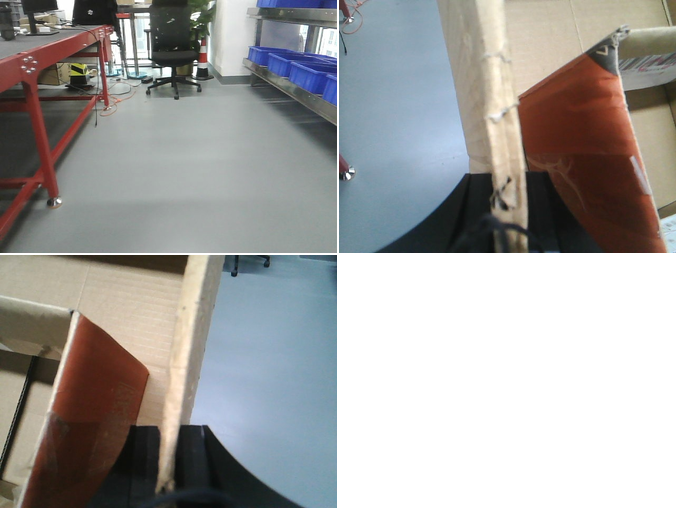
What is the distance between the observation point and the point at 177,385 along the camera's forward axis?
0.385 feet

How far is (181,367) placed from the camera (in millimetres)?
118

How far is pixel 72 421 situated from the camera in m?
0.156

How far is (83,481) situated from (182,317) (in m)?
0.142

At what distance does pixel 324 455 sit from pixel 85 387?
1.135 meters

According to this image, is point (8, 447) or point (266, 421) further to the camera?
point (266, 421)

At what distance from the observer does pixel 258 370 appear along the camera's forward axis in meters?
1.105

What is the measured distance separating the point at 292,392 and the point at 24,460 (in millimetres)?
1031

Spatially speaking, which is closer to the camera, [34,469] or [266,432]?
[34,469]

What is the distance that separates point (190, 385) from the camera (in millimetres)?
136

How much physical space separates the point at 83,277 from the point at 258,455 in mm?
968

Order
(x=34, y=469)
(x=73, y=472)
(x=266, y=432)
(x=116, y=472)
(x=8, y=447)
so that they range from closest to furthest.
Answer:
(x=116, y=472) → (x=34, y=469) → (x=73, y=472) → (x=8, y=447) → (x=266, y=432)

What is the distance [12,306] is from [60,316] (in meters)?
0.042

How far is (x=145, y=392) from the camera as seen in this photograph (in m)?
0.278

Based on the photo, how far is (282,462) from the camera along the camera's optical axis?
103.5 centimetres

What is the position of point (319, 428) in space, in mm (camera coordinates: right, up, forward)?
(595, -224, 1050)

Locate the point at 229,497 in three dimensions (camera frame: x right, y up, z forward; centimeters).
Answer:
(1.5, -3.1, 6.5)

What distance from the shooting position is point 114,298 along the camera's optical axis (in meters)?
0.303

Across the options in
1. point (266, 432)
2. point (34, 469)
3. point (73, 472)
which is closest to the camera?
point (34, 469)

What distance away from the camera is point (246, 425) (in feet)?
3.499

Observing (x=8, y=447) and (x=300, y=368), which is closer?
(x=8, y=447)

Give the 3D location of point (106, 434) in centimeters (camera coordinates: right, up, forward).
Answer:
(-5.0, -4.9, 20.6)
